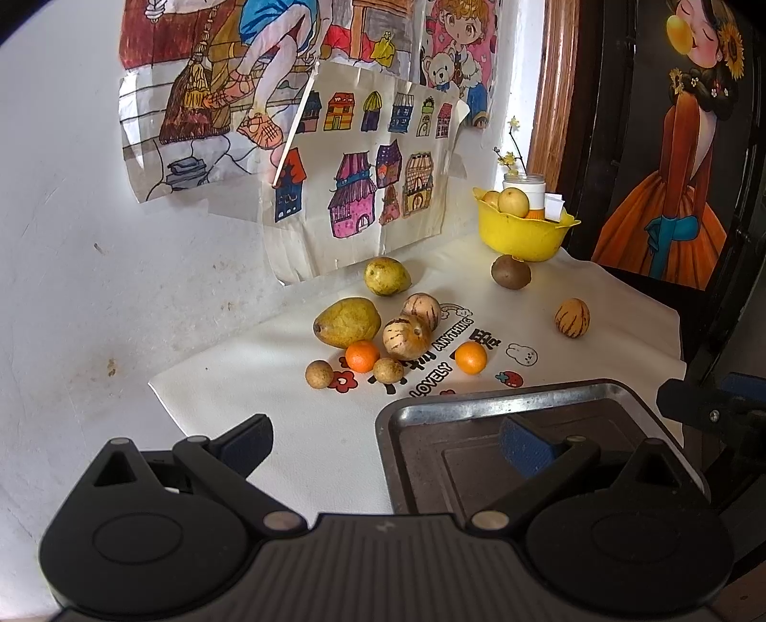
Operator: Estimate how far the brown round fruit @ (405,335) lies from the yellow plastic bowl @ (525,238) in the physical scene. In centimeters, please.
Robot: 36
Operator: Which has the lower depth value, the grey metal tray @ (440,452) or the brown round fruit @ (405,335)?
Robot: grey metal tray
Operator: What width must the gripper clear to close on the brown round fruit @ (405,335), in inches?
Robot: 2
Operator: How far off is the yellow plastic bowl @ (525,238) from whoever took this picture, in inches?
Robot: 23
